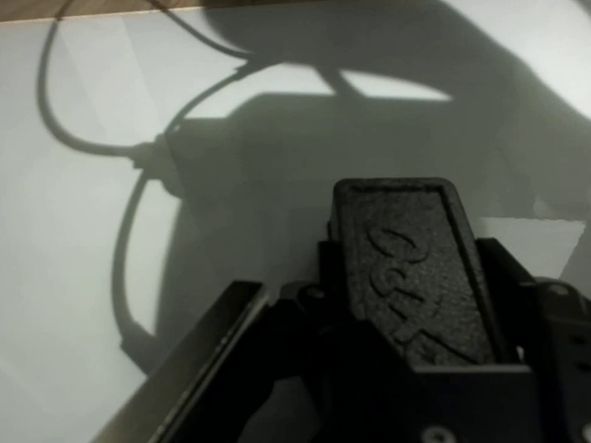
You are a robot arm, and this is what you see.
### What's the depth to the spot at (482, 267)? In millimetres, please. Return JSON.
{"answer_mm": 152}

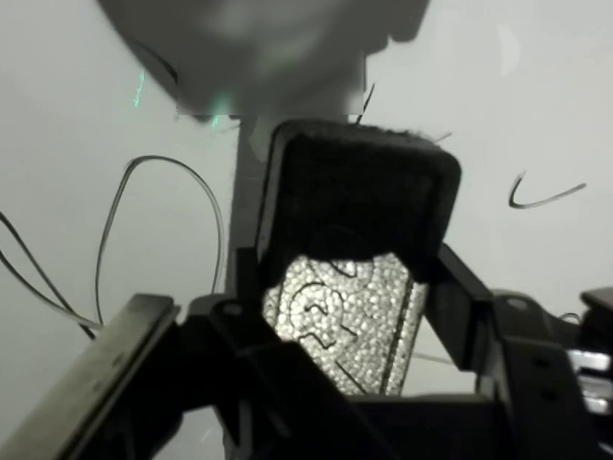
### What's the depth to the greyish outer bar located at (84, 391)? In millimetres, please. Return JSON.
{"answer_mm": 91}

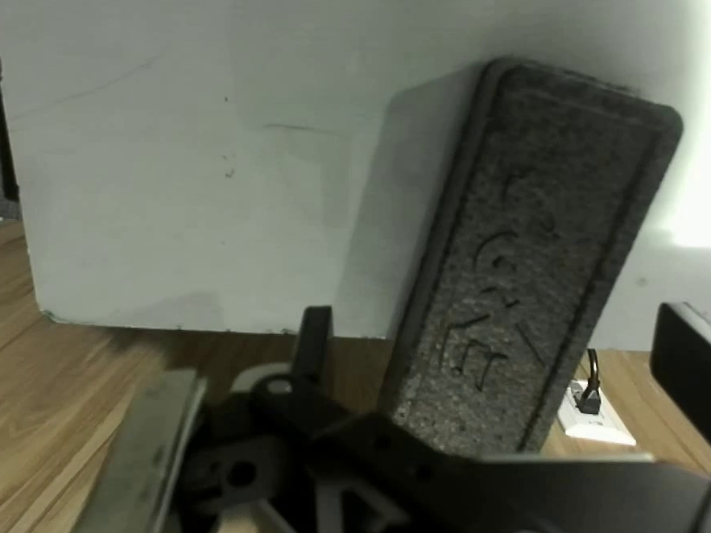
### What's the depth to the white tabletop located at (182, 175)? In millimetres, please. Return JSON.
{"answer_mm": 191}

